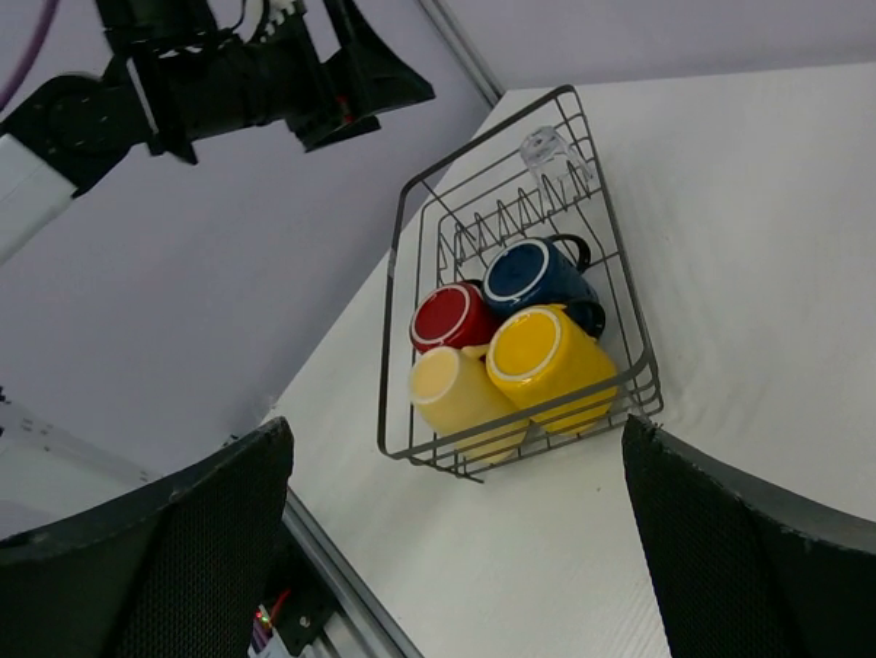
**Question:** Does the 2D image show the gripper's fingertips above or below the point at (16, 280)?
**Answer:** below

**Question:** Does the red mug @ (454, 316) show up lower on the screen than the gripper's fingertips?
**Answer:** no

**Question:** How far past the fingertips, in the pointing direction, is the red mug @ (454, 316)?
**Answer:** 11.5 inches

